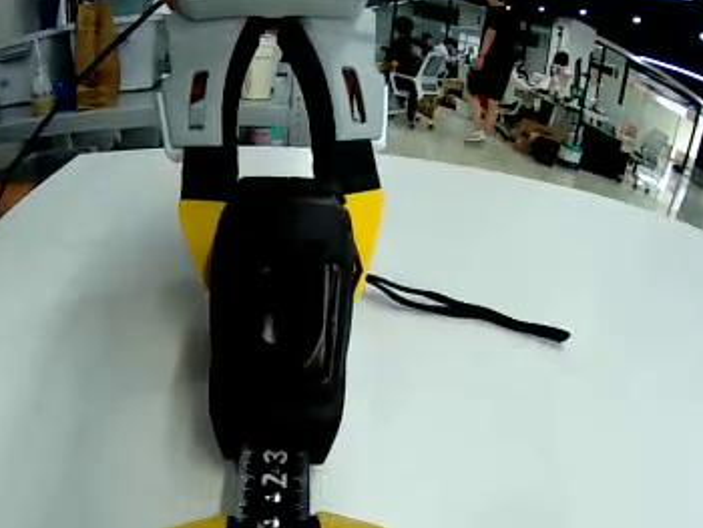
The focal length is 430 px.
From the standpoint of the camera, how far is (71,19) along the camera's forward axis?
1.98 metres

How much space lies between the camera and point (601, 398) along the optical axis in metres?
0.20

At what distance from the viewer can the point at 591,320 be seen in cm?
26.8

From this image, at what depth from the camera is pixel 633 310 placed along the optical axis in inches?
11.63

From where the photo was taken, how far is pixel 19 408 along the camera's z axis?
0.14 meters

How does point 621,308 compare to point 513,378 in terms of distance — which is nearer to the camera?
point 513,378

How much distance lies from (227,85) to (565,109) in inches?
197.90

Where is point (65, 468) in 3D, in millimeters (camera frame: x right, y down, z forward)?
(-106, 76, 119)

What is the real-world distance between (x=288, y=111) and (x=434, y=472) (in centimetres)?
83.9

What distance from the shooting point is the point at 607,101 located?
4.45 meters

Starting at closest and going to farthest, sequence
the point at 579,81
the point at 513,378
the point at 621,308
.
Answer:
the point at 513,378, the point at 621,308, the point at 579,81

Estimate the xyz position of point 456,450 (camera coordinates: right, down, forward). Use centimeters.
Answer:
(4.6, 7.6, 16.2)

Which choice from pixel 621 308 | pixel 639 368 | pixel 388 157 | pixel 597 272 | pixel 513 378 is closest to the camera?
pixel 513 378

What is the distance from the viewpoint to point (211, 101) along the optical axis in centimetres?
15.4

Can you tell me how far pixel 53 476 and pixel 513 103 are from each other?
5.26 m

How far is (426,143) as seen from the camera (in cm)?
366.6

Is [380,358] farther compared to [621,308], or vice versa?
[621,308]

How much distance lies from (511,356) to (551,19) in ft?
21.25

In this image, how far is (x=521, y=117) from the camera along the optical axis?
4.43 metres

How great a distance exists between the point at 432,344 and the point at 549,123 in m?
4.92

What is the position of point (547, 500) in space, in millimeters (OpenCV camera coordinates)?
(86, 93, 143)

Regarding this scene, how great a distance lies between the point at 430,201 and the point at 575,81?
541.6 centimetres

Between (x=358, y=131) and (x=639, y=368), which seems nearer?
(x=358, y=131)
